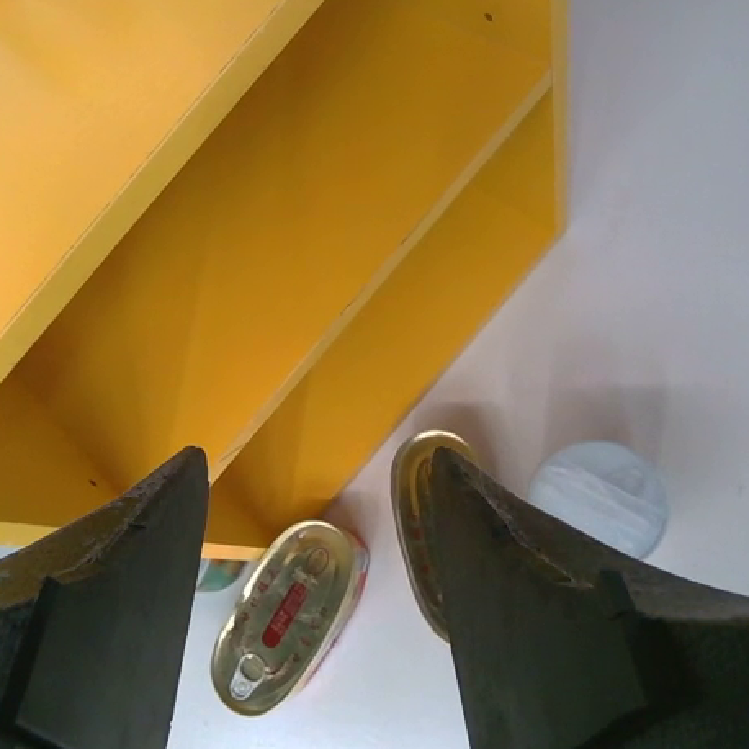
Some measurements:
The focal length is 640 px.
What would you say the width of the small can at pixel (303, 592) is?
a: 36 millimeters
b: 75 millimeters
b
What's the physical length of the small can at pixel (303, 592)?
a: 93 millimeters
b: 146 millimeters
b
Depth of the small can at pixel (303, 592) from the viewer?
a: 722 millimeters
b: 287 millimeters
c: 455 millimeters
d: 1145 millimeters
c
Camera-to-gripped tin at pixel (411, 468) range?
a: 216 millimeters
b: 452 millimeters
b
